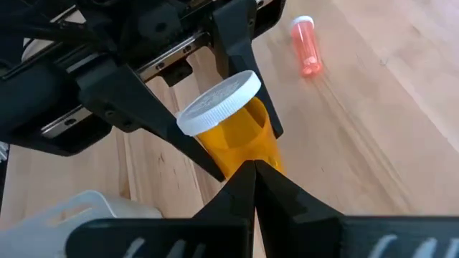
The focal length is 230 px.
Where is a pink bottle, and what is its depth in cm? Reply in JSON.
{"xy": [305, 45], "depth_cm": 24.6}
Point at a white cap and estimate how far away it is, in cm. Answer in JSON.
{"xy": [305, 18], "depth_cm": 24.5}
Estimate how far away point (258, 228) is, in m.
0.211
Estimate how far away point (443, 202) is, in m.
0.175
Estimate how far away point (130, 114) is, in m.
0.116
